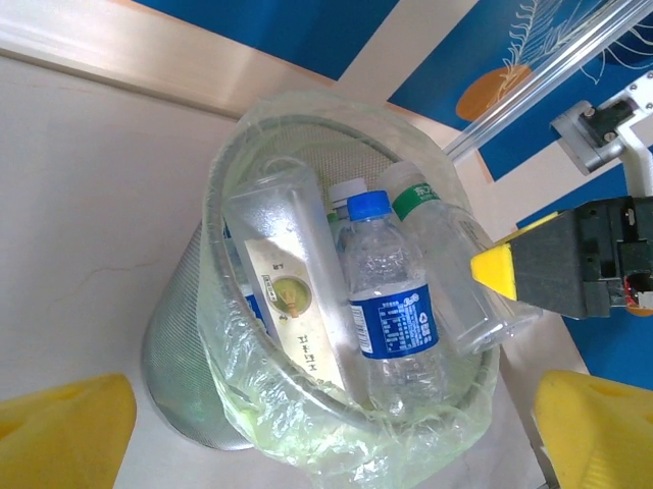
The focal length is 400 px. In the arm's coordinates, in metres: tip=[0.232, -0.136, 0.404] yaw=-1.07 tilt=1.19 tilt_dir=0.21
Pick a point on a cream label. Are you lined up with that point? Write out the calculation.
Cream label: at (290, 295)
Going straight down, the gripper lands: below the picture
Gap right in the picture ≈ 0.052 m
Gap up in the picture ≈ 0.101 m
Picture right, in the arm's axes = (cos(yaw), sin(yaw)) = (cos(-1.07), sin(-1.07)) = (0.480, -0.877)
Picture up, in the arm's axes = (-sin(yaw), cos(yaw)) = (0.877, 0.480)
Move = gap right × picture right + gap up × picture up = 0.052 × (0.480, -0.877) + 0.101 × (0.877, 0.480) = (0.114, 0.003) m
New position = tip + move = (0.232, -0.136) + (0.114, 0.003) = (0.346, -0.133) m
Distance to move = √(0.114² + 0.003²) = 0.114 m
Lined up (within 0.02 m)? 0.114 ≥ 0.02, so no
